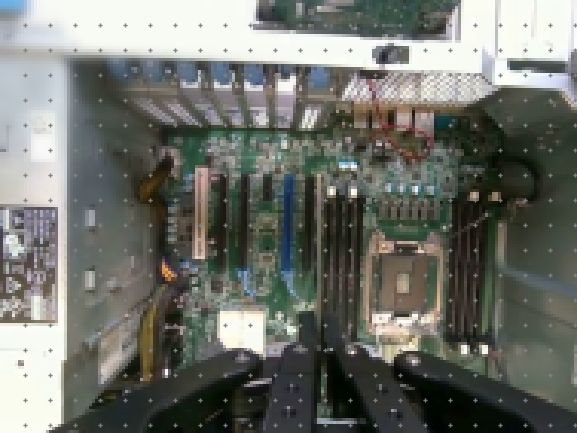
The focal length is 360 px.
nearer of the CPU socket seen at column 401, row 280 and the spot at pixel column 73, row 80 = spot at pixel column 73, row 80
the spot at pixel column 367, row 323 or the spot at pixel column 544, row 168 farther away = spot at pixel column 367, row 323
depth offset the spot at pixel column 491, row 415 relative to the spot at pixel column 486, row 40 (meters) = -0.28
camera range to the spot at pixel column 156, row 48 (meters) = 0.19
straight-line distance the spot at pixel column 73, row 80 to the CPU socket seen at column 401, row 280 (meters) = 0.31
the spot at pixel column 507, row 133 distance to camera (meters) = 0.30
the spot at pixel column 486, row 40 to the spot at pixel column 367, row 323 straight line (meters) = 0.32
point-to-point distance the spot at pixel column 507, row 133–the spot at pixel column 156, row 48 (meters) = 0.29
